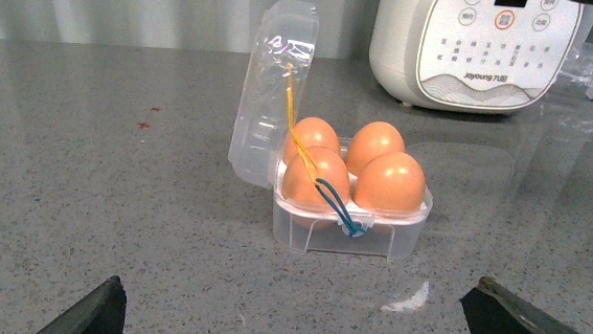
**in the photo, which way should the gripper shift sideways to get out of the way of the egg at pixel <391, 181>?**
Left.

**is the box at pixel <282, 53> left or right of the egg in this picture?**
Left.

**To reach the box at pixel <282, 53>, which vertical direction in the picture must the egg travel?**
Up.

